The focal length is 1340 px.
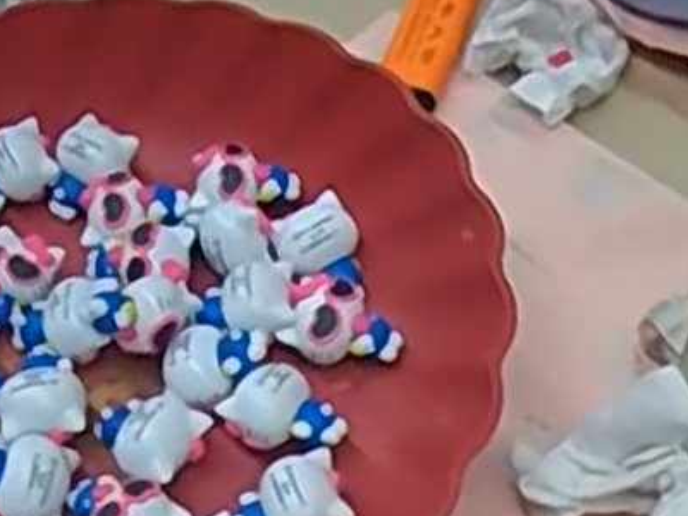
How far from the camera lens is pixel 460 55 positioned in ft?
1.613

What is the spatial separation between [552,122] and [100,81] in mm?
157

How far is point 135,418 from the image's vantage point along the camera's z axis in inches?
15.18

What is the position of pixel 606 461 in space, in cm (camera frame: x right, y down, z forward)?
(6.9, 5.4, 36.6)

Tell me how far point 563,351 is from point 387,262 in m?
0.061

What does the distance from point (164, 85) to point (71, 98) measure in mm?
33

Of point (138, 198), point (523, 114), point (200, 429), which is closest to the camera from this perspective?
point (200, 429)

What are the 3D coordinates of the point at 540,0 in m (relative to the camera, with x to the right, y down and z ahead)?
(0.069, -0.090, 0.489)

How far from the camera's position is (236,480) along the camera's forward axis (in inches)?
15.14

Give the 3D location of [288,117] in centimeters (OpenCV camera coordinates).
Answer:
(-1.9, -4.6, 44.8)

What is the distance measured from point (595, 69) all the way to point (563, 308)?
104mm

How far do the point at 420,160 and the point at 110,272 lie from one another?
10.4 cm

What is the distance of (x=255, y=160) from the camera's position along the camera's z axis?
17.62 inches

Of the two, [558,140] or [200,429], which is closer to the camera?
[200,429]

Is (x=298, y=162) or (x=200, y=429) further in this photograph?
(x=298, y=162)

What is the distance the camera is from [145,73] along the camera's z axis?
455mm

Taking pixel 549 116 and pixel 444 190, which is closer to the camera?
pixel 444 190

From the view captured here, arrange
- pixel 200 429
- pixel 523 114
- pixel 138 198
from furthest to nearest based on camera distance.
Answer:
1. pixel 523 114
2. pixel 138 198
3. pixel 200 429

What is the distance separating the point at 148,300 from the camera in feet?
1.298

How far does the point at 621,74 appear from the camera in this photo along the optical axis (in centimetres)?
49.2

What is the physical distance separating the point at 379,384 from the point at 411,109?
3.37 inches

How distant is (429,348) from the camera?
1.333 feet

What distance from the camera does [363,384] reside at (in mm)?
413
